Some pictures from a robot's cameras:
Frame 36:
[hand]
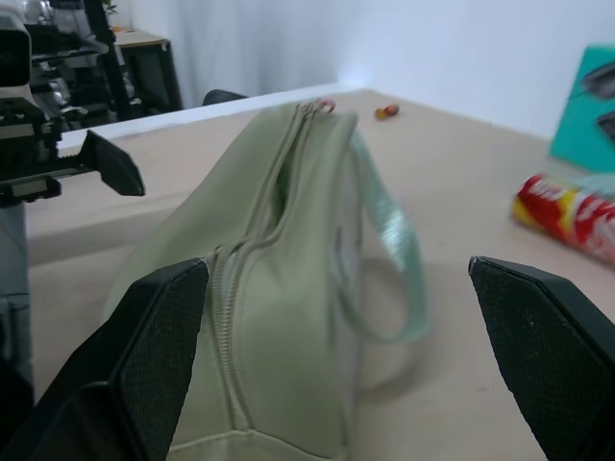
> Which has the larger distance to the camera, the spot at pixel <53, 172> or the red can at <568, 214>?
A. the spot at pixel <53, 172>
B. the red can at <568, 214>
B
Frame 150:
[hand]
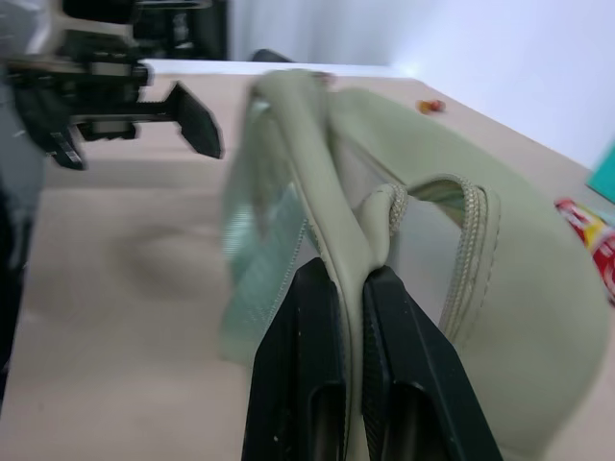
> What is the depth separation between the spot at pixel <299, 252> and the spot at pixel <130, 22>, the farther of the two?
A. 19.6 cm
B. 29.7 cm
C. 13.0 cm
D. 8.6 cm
C
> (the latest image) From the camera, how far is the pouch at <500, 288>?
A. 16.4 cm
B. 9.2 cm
B
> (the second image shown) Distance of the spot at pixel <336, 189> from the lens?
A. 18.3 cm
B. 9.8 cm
B
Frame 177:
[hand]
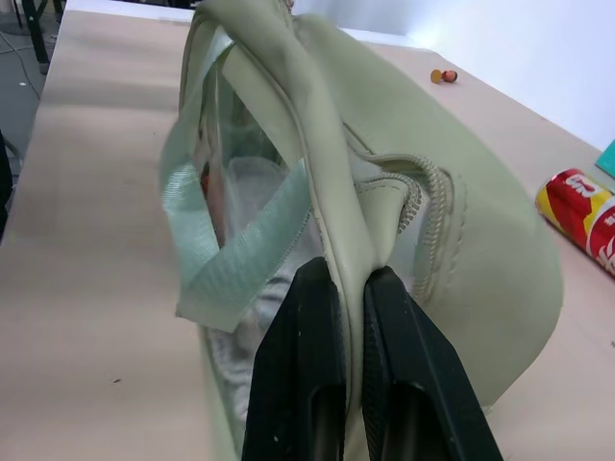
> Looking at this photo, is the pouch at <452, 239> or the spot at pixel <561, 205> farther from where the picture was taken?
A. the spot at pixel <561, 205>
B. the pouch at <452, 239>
A
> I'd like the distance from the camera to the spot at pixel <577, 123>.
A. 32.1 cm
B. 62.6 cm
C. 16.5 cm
B
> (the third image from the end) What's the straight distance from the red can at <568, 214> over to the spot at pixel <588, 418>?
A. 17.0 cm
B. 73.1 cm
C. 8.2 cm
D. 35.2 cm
D
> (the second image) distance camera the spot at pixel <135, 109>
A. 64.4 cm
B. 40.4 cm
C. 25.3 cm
C
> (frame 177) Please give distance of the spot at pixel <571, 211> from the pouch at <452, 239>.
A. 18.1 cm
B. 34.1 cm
B
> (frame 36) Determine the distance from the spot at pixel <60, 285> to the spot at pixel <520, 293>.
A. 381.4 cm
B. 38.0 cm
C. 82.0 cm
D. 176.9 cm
B
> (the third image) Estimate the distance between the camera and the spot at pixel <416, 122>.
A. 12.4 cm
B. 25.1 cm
A
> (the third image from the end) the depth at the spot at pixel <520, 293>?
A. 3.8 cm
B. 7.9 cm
B
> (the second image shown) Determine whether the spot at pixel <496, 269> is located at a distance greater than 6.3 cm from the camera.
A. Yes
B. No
A
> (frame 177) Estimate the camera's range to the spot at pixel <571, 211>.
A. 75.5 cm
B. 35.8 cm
B
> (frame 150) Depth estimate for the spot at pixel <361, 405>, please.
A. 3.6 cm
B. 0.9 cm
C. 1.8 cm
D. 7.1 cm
D
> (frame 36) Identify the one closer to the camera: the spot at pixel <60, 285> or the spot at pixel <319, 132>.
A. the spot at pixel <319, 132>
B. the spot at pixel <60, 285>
A
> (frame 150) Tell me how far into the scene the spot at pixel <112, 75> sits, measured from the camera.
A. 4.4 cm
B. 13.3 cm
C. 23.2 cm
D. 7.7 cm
C
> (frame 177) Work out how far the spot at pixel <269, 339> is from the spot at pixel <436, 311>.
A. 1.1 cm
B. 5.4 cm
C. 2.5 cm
B
